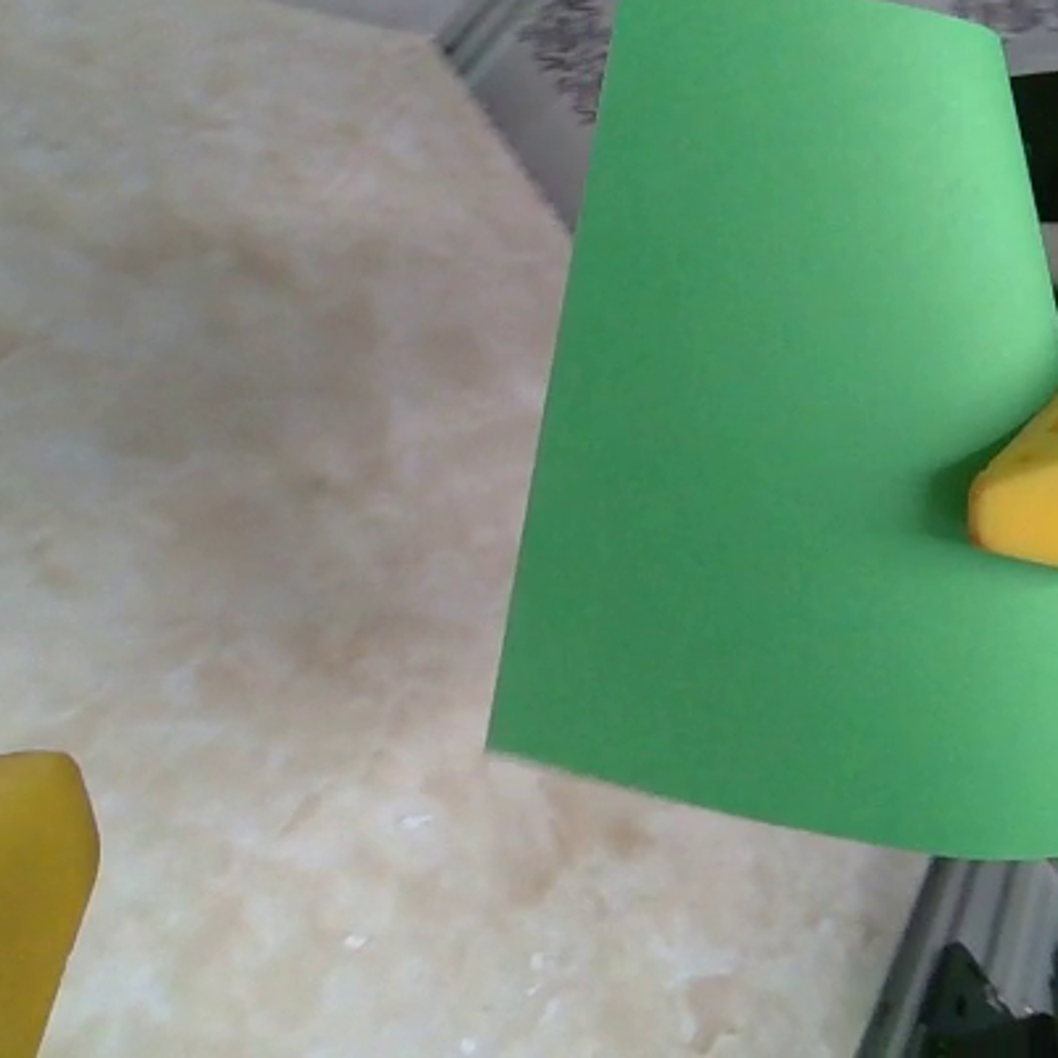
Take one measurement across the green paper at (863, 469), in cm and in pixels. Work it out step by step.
Real size ≈ 16.5 cm
Edges: (800, 827), (943, 16)
Size in the image = √((943 - 800)² + (827 - 16)²) = 824 px
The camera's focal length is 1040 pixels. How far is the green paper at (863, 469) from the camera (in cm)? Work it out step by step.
Distance from the camera = focal length · real size / size in the image = 1040 · 16.5 / 824 = 20.8 cm
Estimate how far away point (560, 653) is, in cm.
21.6
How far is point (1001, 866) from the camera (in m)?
0.704
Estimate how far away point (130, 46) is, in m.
0.558
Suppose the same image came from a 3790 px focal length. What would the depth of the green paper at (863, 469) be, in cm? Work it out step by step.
Distance from the camera = focal length · real size / size in the image = 3790 · 16.5 / 824 = 75.9 cm
